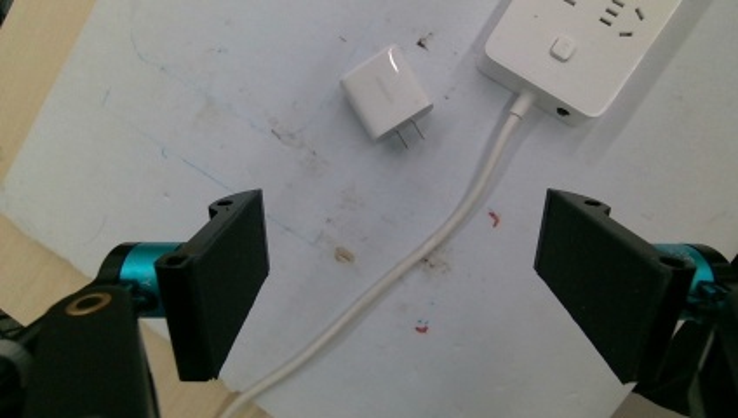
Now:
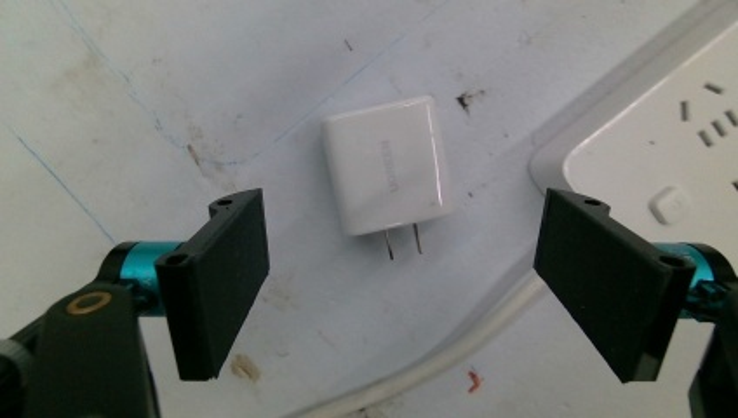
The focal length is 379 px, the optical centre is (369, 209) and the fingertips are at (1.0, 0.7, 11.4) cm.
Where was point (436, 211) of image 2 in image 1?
[420, 105]
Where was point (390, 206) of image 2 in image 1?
[392, 112]
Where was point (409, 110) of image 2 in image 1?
[385, 55]
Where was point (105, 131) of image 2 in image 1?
[225, 139]
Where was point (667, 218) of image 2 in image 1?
[562, 56]
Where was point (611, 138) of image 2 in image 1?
[509, 24]
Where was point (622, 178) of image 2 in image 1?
[524, 44]
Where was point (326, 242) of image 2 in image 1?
[367, 157]
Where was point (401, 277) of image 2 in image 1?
[420, 164]
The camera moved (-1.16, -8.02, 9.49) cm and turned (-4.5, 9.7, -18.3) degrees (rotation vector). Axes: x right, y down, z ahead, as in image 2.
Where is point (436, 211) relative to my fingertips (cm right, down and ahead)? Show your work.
Match in image 1: (420, 105)
Lens distortion: small
Corrected for the turn = (420, 105) rotated by (4.5, -9.7, 18.3) degrees = (392, 86)
Shift in y = 86 - 211 = -125 px
Pixels from centre = 86 - 209 = -123 px
Depth = (focal length × move down - pixels from centre × move ahead) / shift = (379 × (-8.02) - (-123) × 9.49) / (-125) = (-3039.58 - (-1167.27)) / (-125) = -1872.31 / (-125) = 15.0 cm
Right of the camera = (x - centre x) × depth / focal length = (436 - 369) × 15.0 / 379 = 2.7 cm
Down from the camera = (y - centre y) × depth / focal length = (211 - 209) × 15.0 / 379 = 0.1 cm
From the fingertips = (right, down, depth) - fingertips = (2.7, 0.1, 15.0) - (1.0, 0.7, 11.4) = (1.7, -0.6, 3.6) cm
Between the fingers? no
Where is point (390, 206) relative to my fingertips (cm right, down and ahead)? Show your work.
Match in image 1: (392, 112)
Lens distortion: small
Corrected for the turn = (392, 112) rotated by (4.5, -9.7, 18.3) degrees = (363, 83)
Shift in y = 83 - 206 = -123 px
Pixels from centre = 83 - 209 = -126 px
Depth = (focal length × move down - pixels from centre × move ahead) / shift = (379 × (-8.02) - (-126) × 9.49) / (-123) = (-3039.58 - (-1195.74)) / (-123) = -1843.84 / (-123) = 15.0 cm
Right of the camera = (x - centre x) × depth / focal length = (390 - 369) × 15.0 / 379 = 0.8 cm
Down from the camera = (y - centre y) × depth / focal length = (206 - 209) × 15.0 / 379 = -0.1 cm
From the fingertips = (right, down, depth) - fingertips = (0.8, -0.1, 15.0) - (1.0, 0.7, 11.4) = (-0.2, -0.8, 3.6) cm
Between the fingers? no
